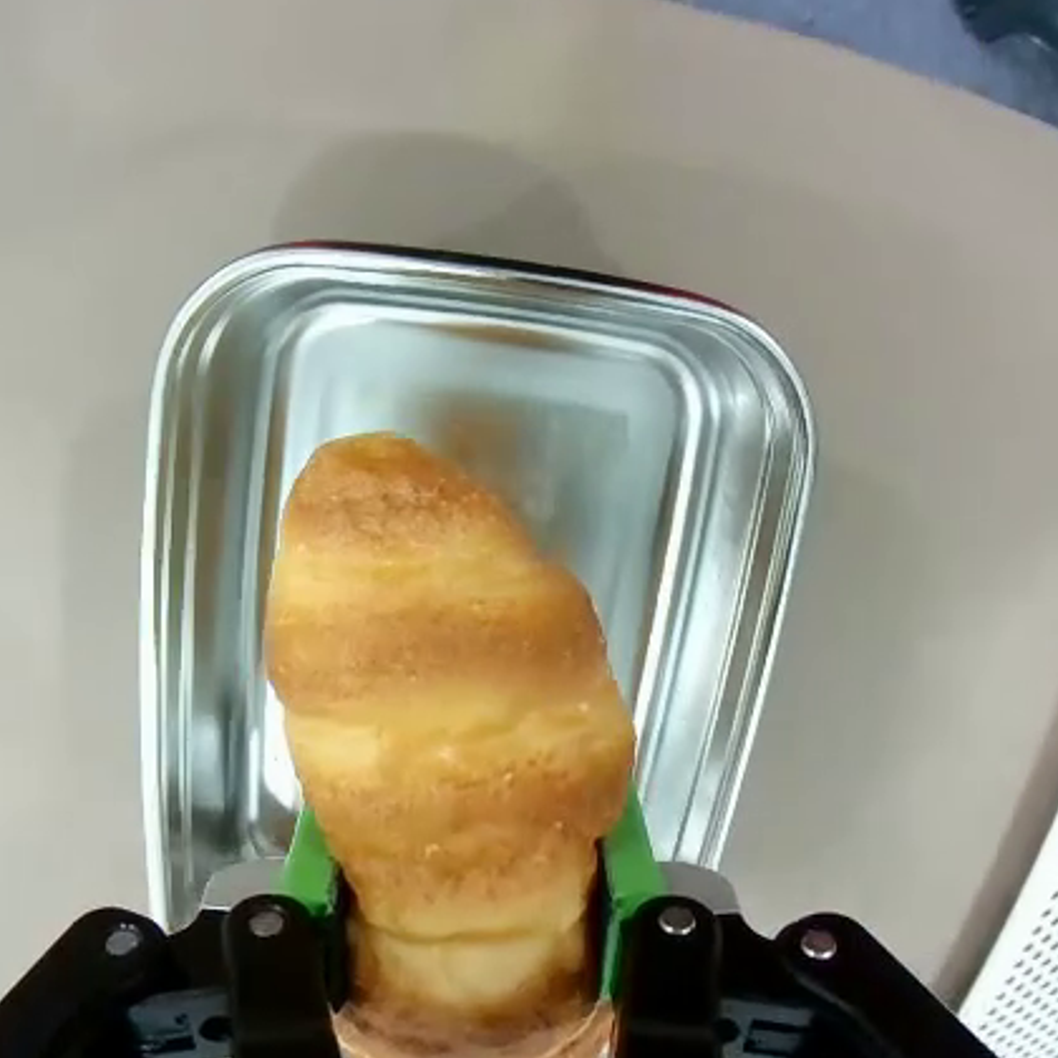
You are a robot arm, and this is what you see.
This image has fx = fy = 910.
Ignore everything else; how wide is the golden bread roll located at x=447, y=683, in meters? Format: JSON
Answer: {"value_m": 0.043}
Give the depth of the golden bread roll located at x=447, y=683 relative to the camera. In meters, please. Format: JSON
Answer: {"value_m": 0.108}
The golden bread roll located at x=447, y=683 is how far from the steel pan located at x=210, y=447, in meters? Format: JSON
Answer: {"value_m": 0.106}
